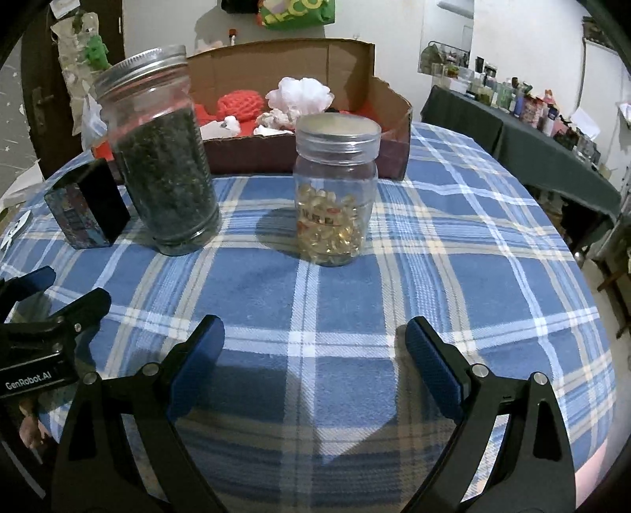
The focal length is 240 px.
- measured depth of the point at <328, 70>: 33 centimetres
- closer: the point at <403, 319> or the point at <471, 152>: the point at <403, 319>
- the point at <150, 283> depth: 13 centimetres
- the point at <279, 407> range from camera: 9 centimetres
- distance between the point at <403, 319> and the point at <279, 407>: 7 centimetres
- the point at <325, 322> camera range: 12 centimetres
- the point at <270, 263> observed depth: 14 centimetres
